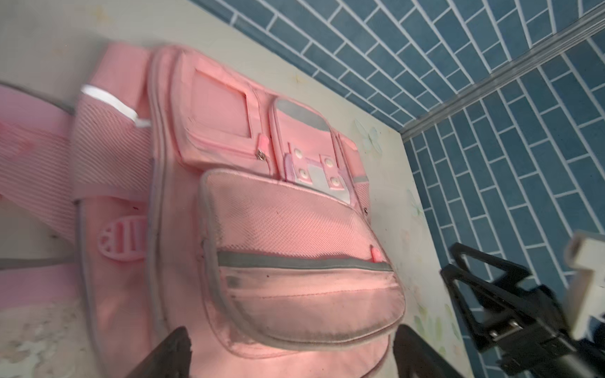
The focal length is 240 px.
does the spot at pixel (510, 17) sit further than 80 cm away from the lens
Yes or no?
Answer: no
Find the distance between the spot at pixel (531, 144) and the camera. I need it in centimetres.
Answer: Estimated at 62.4 cm.
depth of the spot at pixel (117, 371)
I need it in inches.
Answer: Around 5.7 in.
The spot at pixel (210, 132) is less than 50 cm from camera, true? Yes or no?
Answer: yes
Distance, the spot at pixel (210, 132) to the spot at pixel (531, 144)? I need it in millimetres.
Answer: It comes to 764 mm.
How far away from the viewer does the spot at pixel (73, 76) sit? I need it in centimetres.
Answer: Maybe 23.5 cm.
